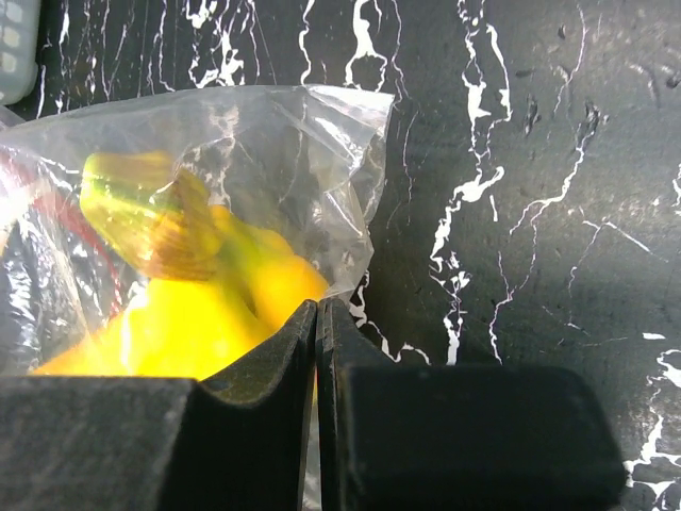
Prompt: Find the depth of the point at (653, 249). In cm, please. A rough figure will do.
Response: 15

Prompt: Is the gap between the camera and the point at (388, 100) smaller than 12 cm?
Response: Nope

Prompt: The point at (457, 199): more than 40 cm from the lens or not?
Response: Nope

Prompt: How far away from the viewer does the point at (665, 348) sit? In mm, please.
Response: 146

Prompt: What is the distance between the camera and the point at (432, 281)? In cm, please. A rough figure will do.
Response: 19

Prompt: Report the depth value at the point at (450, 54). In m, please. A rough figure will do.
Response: 0.19

